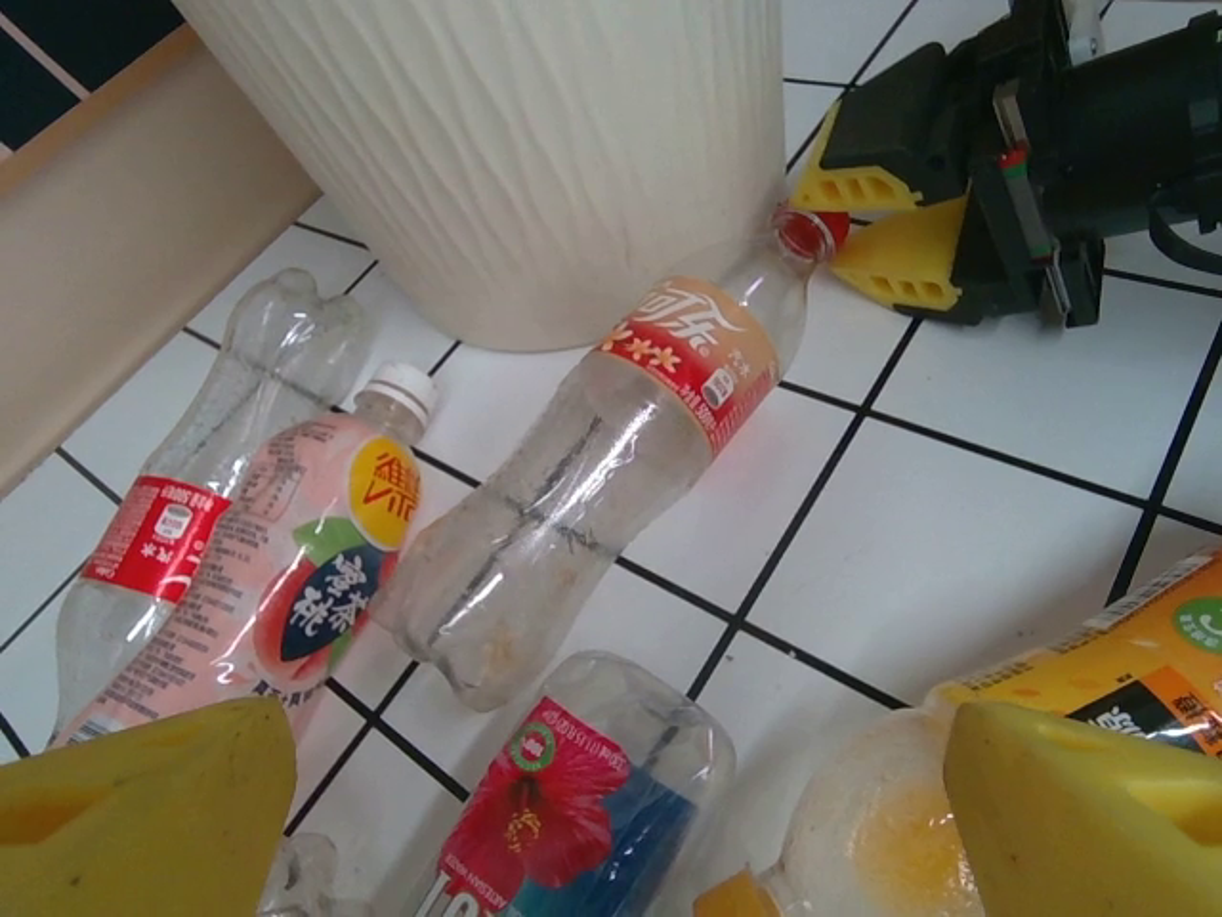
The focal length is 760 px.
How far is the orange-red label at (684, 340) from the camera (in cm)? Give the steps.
Actual size ≈ 5.5 cm
Opposite edges: (643, 302), (754, 404)
Apparent size = sqrt((754 - 643)^2 + (404 - 302)^2) = 151 px
Distance = focal length * actual size / apparent size = 760 * 5.5 / 151 = 27.7 cm
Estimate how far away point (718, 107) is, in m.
0.293
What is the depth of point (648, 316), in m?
0.268
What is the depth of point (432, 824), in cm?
25.6
